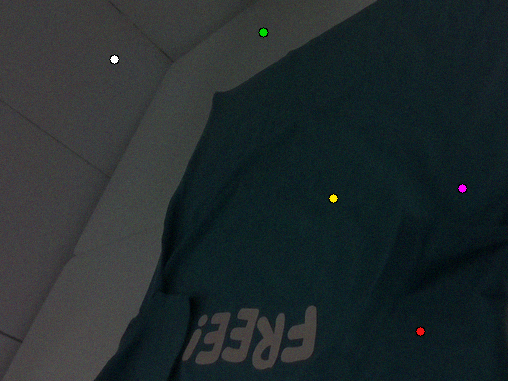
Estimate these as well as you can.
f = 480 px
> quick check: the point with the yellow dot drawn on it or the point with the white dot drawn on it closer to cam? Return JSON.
{"result": "point with the yellow dot drawn on it"}
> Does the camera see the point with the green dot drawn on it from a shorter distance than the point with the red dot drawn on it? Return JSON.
{"result": false}
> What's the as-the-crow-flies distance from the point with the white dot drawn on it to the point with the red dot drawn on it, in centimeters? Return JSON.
{"result_cm": 104.3}
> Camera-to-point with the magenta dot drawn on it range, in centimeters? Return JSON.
{"result_cm": 37.5}
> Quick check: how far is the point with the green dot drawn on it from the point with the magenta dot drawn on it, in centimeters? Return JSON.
{"result_cm": 64.6}
